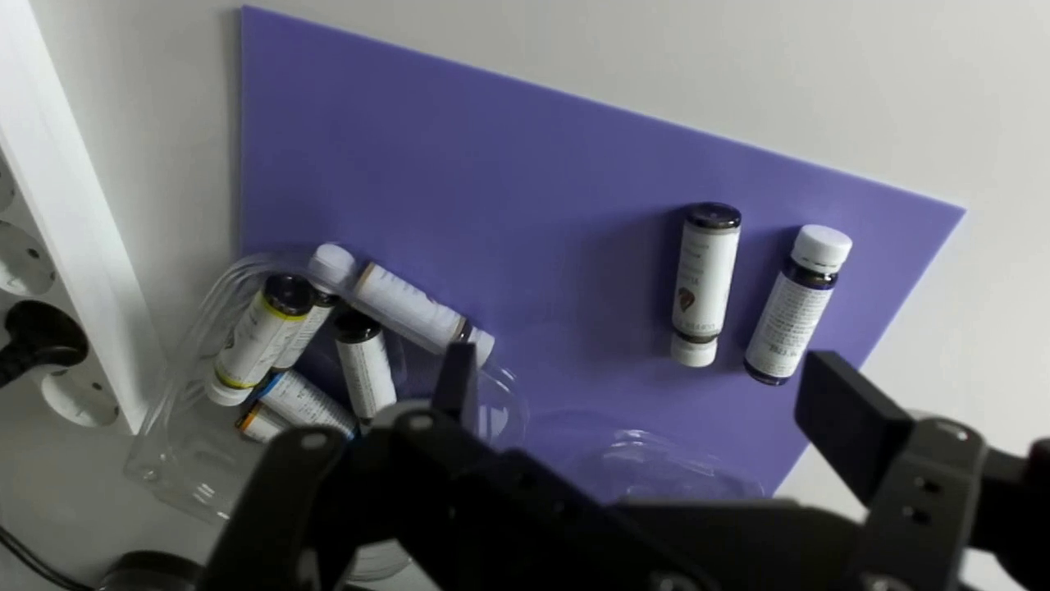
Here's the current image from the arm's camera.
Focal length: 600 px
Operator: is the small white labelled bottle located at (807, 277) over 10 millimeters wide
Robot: Yes
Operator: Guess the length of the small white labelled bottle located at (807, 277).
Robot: 80 millimeters
